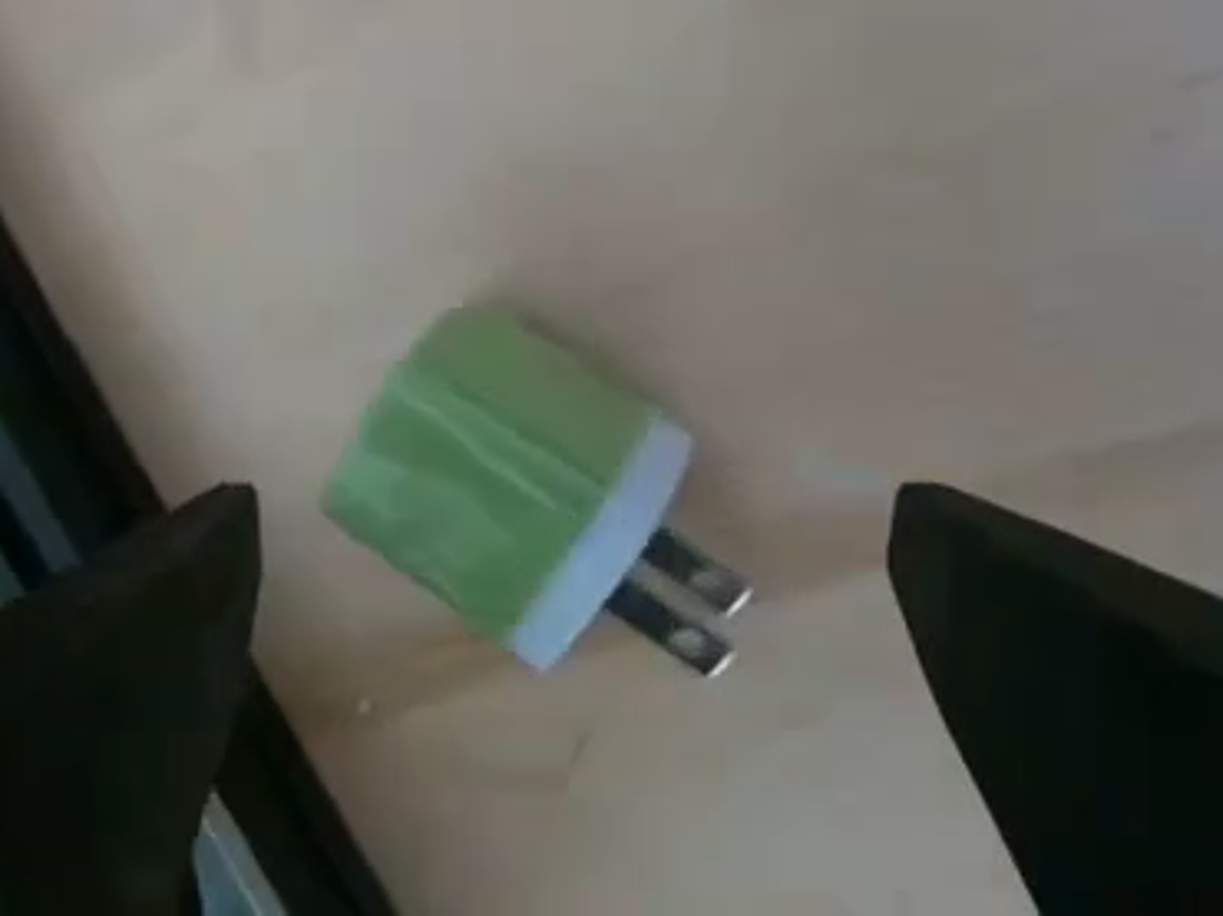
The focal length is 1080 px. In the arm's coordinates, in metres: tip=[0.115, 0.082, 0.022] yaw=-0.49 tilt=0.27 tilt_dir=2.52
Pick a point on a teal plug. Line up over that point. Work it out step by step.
Teal plug: at (510, 471)
Where the gripper would land: (569, 521)
Error right in the picture ≈ -0.006 m
Error up in the picture ≈ 0.006 m
Picture right, in the arm's axes = (cos(yaw), sin(yaw)) = (cos(-0.49), sin(-0.49)) = (0.882, -0.471)
Picture up, in the arm's axes = (-sin(yaw), cos(yaw)) = (0.471, 0.882)
Move = error right * picture right + error up * picture up = -0.006 * (0.882, -0.471) + 0.006 * (0.471, 0.882) = (-0.002, 0.008) m
Target = tip + move = (0.115, 0.082) + (-0.002, 0.008) = (0.113, 0.090) m
Distance to move = sqrt((-0.002)^2 + 0.008^2) = 0.008 m
Lined up to begin with (within 0.02 m)? 0.008 < 0.02, so yes
